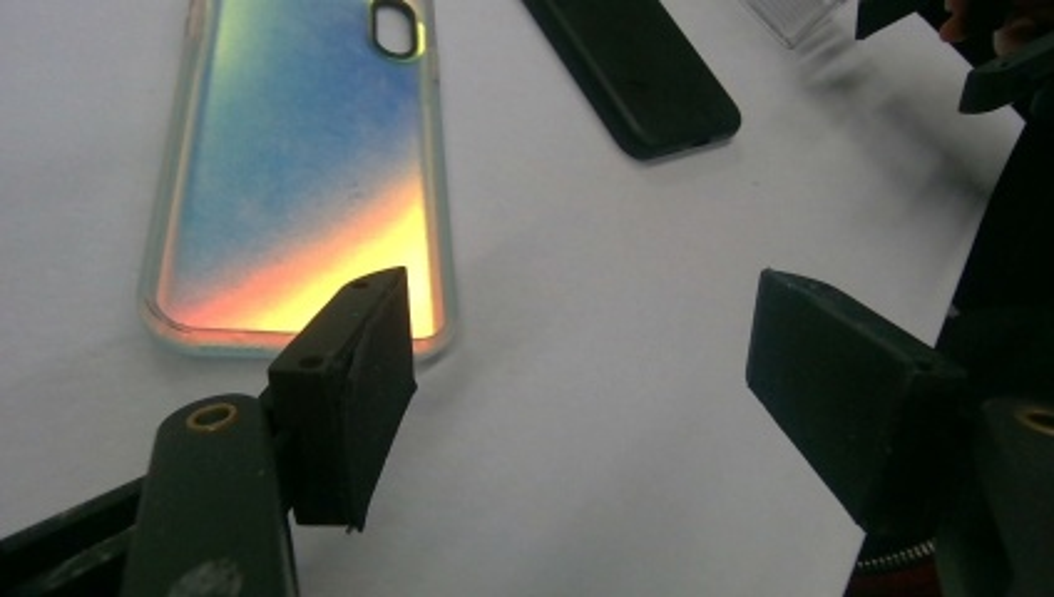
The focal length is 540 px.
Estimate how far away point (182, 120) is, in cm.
15.0
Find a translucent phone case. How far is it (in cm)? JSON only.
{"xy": [302, 202], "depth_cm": 15.4}
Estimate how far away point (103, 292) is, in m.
0.124
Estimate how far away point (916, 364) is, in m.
0.068
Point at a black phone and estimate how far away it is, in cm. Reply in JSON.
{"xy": [664, 105], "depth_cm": 23.1}
